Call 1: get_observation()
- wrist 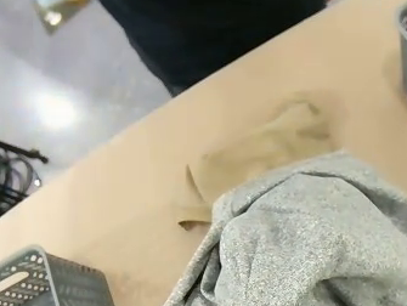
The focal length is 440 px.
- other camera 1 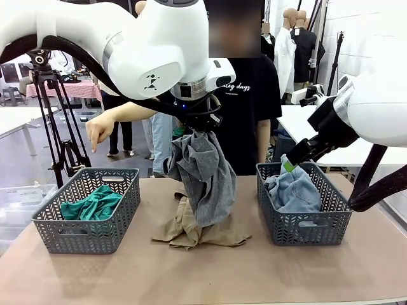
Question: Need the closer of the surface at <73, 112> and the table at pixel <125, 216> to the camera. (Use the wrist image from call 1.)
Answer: the table at pixel <125, 216>

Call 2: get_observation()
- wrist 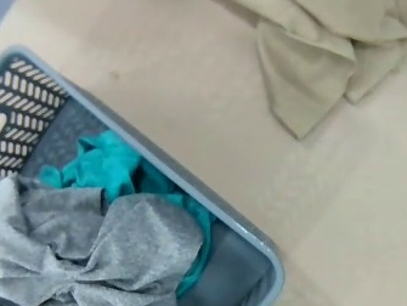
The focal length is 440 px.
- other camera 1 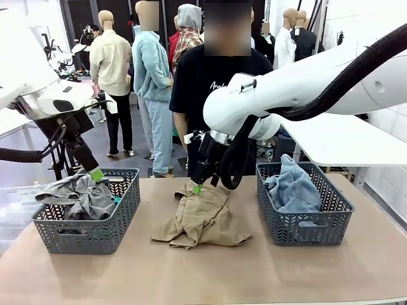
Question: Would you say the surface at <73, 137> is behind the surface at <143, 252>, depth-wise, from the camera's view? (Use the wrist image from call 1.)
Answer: yes

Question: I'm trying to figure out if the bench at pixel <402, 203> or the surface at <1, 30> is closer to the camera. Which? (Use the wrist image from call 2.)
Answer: the bench at pixel <402, 203>

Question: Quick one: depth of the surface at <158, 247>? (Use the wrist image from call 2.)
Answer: 332 mm

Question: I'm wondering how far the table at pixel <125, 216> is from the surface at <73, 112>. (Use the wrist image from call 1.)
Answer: 1400 mm

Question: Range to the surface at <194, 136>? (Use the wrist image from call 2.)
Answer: 442 mm

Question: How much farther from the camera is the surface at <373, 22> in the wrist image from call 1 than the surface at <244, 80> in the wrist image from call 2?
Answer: 102 mm

